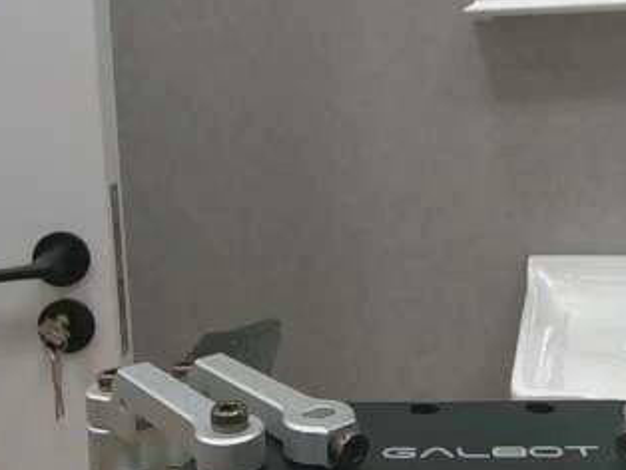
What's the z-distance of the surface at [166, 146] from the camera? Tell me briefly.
The distance between the lens and the surface at [166, 146] is 1.38 metres.
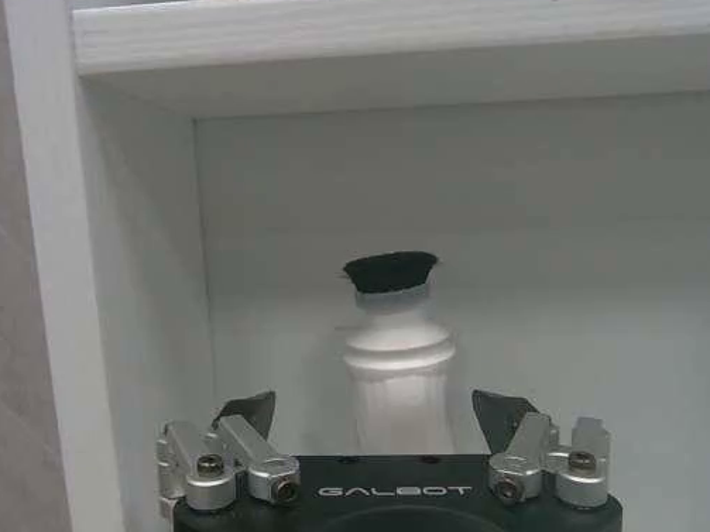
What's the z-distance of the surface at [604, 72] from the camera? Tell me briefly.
The distance between the lens and the surface at [604, 72] is 0.19 metres.
